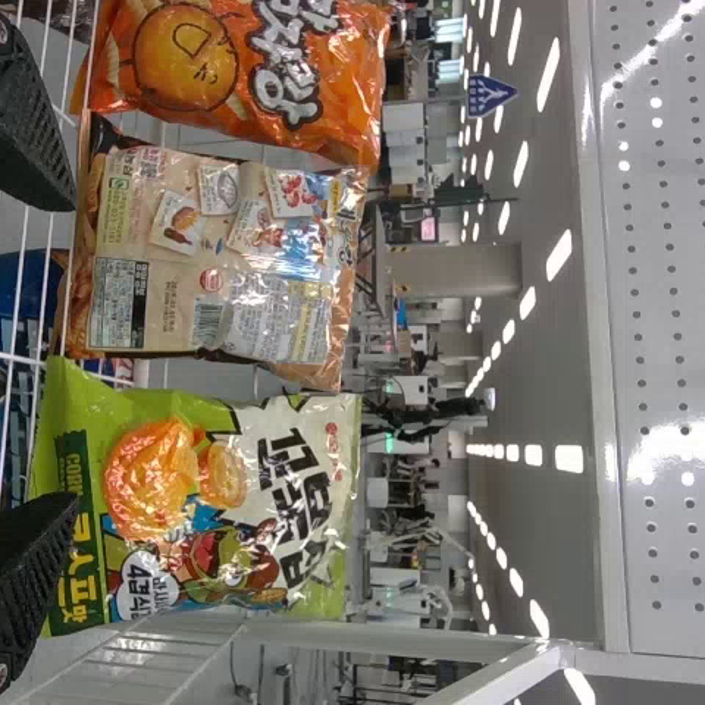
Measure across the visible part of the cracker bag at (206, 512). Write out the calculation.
Actual size: about 22.1 cm
Edge pixels: (30, 494), (349, 527)
Apparent size = sqrt((349 - 30)^2 + (527 - 494)^2) = 321 px
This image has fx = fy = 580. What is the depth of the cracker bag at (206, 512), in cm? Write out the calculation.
Depth = focal length * actual size / apparent size = 580 * 22.1 / 321 = 39.9 cm
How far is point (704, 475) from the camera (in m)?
0.391
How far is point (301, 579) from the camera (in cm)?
40.2
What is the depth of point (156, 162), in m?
0.387
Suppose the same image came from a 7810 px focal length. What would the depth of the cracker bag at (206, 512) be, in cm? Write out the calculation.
Depth = focal length * actual size / apparent size = 7810 * 22.1 / 321 = 537.7 cm
